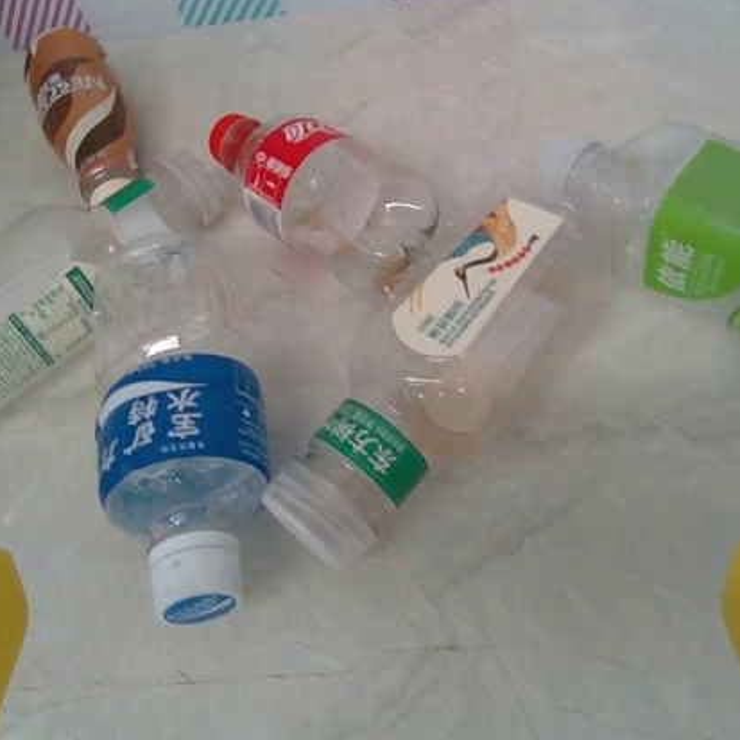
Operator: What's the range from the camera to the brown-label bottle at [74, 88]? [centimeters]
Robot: 42.4 cm
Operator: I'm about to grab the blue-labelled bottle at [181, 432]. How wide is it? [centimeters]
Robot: 6.2 cm
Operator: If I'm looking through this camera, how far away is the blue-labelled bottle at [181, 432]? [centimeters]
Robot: 24.6 cm
